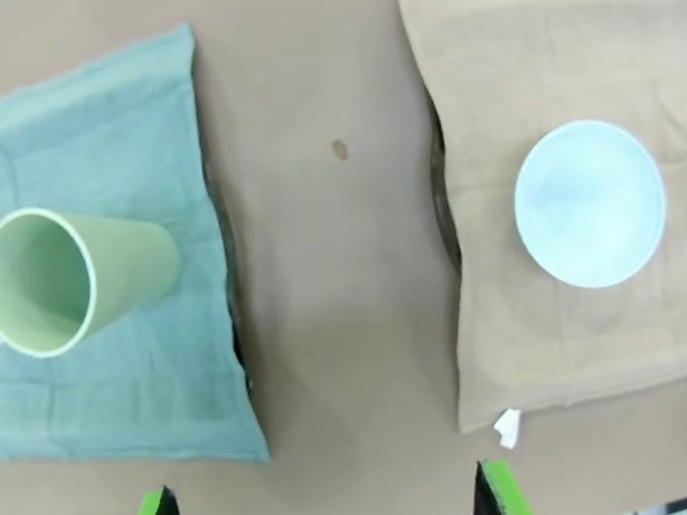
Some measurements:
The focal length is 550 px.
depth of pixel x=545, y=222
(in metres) About 0.377 m.
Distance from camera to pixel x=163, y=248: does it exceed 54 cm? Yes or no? No.
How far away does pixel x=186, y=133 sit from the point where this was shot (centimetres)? About 39.6 cm.
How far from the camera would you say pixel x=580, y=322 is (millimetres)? About 396 mm.
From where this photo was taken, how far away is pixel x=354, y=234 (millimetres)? About 428 mm.
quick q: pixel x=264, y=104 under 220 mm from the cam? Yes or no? No.
